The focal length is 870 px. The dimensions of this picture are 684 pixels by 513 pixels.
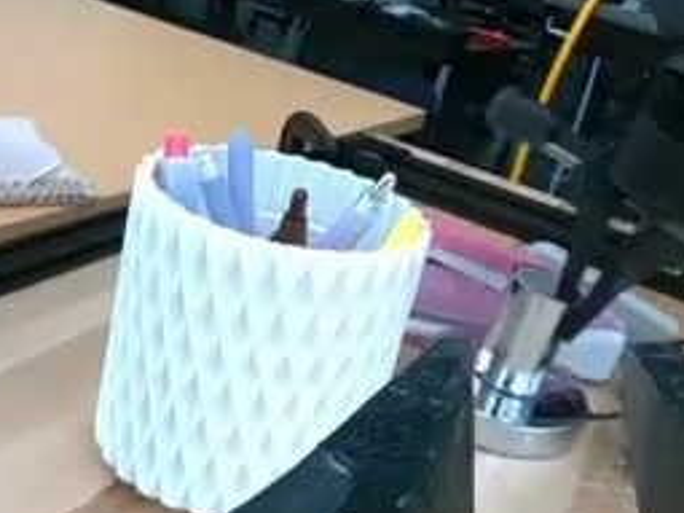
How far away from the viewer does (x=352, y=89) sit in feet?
3.836

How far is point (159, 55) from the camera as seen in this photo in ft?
3.657

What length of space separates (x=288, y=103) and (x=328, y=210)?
66.5 centimetres

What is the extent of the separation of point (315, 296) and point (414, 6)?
213.7 centimetres

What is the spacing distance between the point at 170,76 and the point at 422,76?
1.399 meters

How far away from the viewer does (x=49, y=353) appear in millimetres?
442

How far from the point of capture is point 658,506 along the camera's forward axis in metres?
0.088

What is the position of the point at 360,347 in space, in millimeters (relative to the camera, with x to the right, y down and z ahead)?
(8, 35, 341)

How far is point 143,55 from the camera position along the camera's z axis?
109.5 cm

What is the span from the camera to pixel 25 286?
19.61 inches

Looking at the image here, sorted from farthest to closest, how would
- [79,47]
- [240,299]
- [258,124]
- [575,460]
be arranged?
[79,47], [258,124], [575,460], [240,299]

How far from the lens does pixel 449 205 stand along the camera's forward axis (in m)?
0.802

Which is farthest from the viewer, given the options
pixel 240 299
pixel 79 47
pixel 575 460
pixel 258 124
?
pixel 79 47

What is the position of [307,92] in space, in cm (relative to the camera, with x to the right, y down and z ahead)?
(-4.0, -20.4, 109.0)

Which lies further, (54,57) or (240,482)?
(54,57)

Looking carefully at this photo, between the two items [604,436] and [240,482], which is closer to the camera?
[240,482]

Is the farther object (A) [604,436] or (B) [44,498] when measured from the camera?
(A) [604,436]

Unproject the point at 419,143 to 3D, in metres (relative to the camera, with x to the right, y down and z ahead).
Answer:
(0.103, -0.146, 1.120)

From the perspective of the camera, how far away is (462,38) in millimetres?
2279

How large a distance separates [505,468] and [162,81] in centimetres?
69.8

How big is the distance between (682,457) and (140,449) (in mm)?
296

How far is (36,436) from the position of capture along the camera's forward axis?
38.2 centimetres

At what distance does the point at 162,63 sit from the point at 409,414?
104.4 cm
